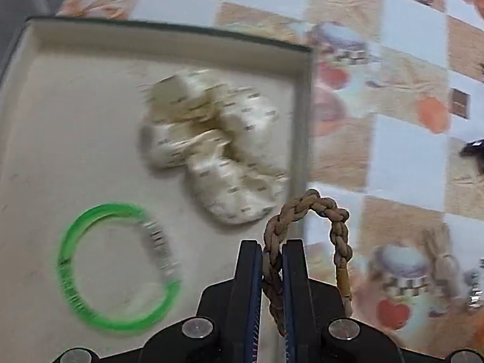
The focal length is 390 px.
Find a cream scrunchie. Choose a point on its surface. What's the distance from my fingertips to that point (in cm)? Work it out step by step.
Where the fingertips would meet: pixel (271, 252), depth: about 13.1 cm
Cream scrunchie: pixel (210, 128), depth: about 23.3 cm
Forward = object depth - fingertip depth = 23.3 - 13.1 = 10.2 cm
Right of the fingertips: about -3.6 cm
Down from the fingertips: about -4.8 cm
Total distance = sqrt(forward^2 + right^2 + down^2) = sqrt(10.2^2 + (-3.6)^2 + (-4.8)^2) = 11.8 cm
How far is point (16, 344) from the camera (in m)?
0.192
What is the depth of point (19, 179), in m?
0.226
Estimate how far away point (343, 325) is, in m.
0.078
